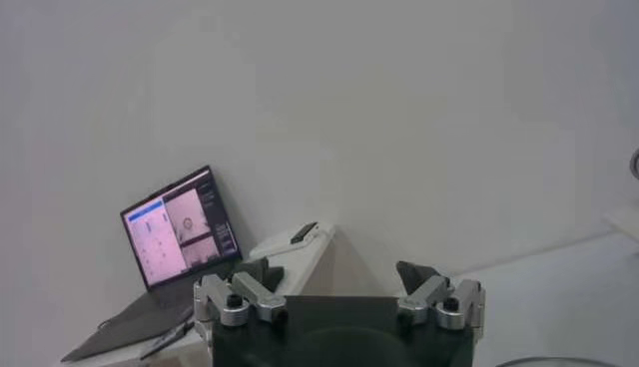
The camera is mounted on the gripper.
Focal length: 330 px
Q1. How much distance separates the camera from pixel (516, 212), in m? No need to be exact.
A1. 0.64m

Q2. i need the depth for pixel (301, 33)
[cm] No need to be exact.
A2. 70cm

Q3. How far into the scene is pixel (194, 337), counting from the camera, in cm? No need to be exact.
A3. 53cm

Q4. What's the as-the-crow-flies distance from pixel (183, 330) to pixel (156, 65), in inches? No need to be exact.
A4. 26in

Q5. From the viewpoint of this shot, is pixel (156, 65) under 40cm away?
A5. No

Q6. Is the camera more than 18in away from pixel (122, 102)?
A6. Yes

